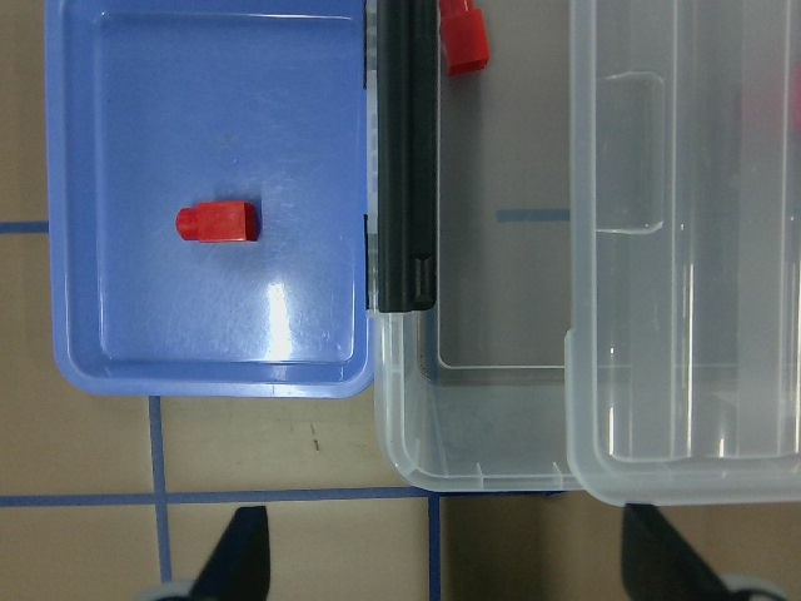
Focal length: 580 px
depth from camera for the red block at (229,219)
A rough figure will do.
Approximately 0.46m.
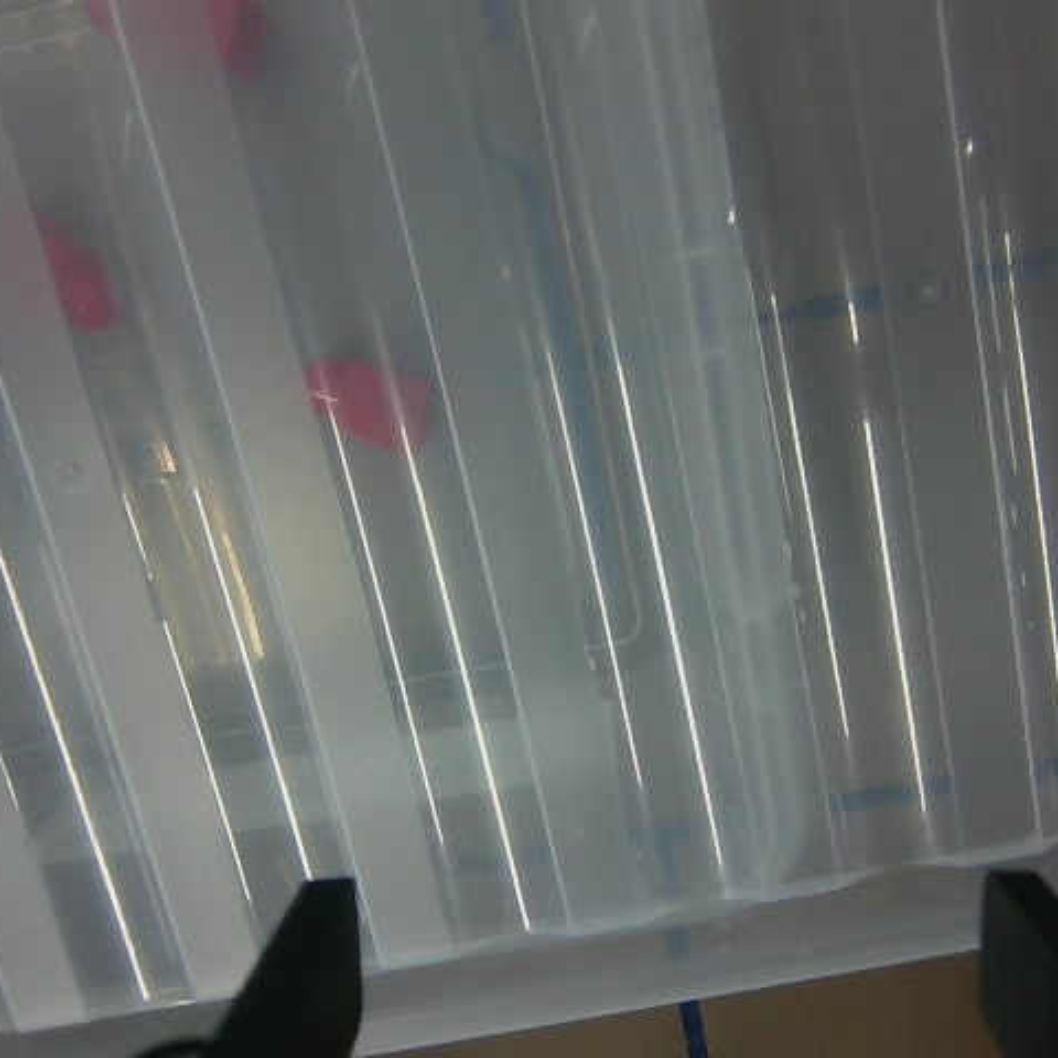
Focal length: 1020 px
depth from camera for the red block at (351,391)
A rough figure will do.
Approximately 0.29m.
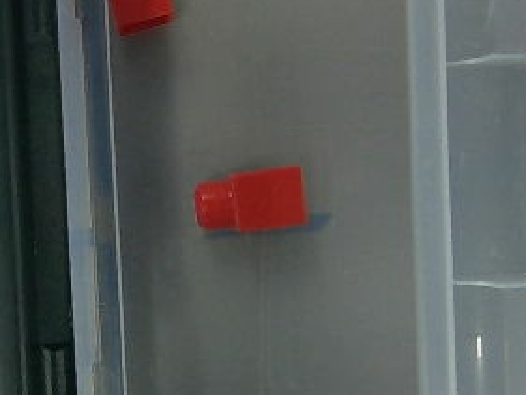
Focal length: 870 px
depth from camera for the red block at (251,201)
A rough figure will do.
Approximately 0.46m.
